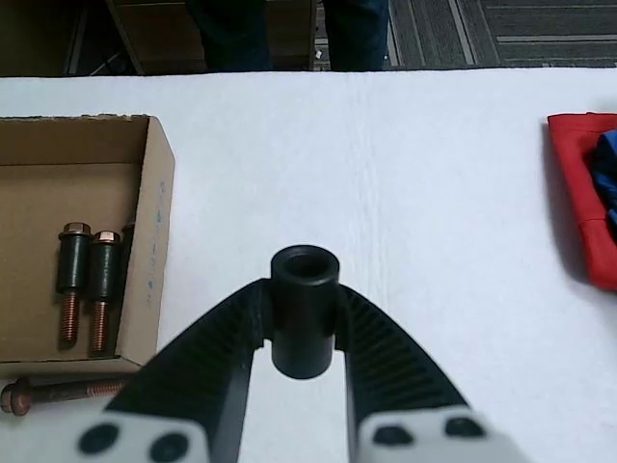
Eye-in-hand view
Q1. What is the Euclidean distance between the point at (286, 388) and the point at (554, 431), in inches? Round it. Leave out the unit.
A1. 6

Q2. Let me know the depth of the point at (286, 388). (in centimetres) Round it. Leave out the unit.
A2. 26

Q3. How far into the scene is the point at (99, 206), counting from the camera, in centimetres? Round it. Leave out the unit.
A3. 32

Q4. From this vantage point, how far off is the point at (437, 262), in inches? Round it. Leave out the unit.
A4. 12

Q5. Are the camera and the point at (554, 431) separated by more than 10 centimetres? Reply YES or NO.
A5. YES

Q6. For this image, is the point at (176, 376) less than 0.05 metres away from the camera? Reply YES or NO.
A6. NO

